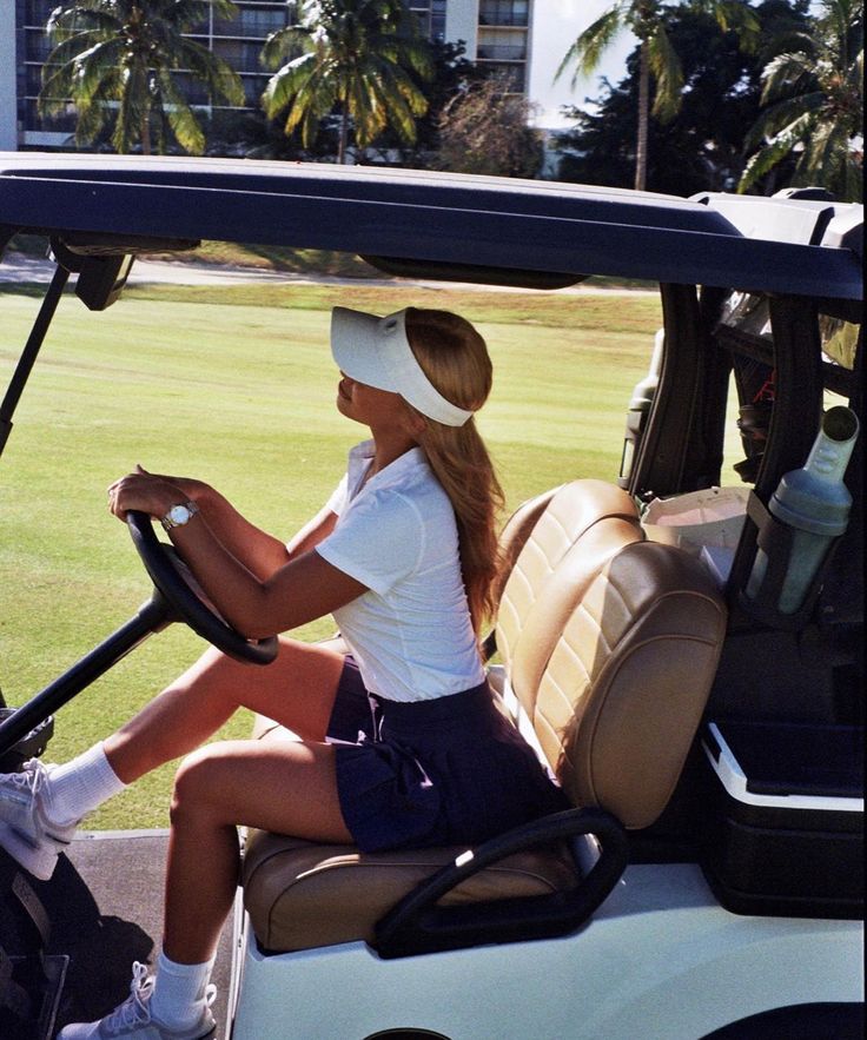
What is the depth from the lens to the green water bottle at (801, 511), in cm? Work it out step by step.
Edge pixels: (847, 407), (752, 599)
True size parallel to the image plane ≈ 30.8 cm
Apparent size = sqrt((847 - 752)^2 + (599 - 407)^2) = 214 px
Focal length ≈ 1250 px
Distance = focal length * true size / apparent size = 1250 * 30.8 / 214 = 179.9 cm
